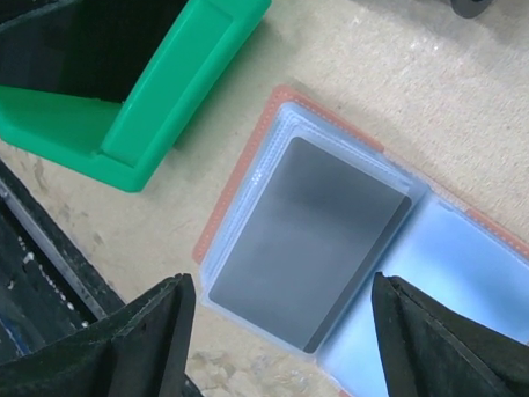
left or right of the gripper, the card holder at column 485, row 272?
right
how far in front of the tool tip is the card holder at column 485, row 272, along the approach
about 0.7 inches
Hey, is the grey card at column 310, row 226 within 4.4 inches of your fingertips right now?
yes
